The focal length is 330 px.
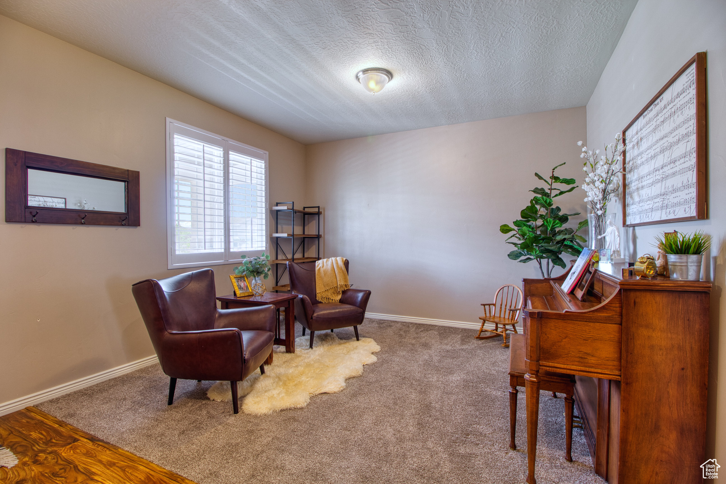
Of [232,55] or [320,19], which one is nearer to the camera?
[320,19]

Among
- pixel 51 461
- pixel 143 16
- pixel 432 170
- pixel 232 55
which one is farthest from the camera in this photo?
pixel 432 170

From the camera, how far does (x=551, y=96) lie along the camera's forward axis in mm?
3688

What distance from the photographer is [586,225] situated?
365 centimetres

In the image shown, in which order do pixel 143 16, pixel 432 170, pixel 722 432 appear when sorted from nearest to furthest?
pixel 722 432 → pixel 143 16 → pixel 432 170

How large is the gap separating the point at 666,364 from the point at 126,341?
12.8 feet

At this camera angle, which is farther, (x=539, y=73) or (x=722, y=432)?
(x=539, y=73)

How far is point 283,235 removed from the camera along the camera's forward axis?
475 cm

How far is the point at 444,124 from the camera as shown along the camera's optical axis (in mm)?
4660

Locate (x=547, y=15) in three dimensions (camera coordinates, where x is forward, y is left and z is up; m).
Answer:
(2.35, -1.31, 1.61)

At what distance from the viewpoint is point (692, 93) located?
154 centimetres

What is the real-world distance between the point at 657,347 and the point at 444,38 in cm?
248

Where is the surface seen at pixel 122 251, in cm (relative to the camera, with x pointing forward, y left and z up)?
(306, 223, -9)

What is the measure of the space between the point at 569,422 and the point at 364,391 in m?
1.43

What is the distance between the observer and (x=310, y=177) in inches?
225

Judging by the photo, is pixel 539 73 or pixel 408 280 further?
pixel 408 280

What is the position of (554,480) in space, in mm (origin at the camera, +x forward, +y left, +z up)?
(1701, -988, -1229)

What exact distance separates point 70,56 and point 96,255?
165cm

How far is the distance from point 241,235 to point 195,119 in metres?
1.47

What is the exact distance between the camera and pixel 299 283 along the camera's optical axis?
4133 mm

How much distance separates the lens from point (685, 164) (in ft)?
5.22

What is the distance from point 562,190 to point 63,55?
16.4 feet

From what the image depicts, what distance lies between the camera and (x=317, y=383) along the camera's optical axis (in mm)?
2764
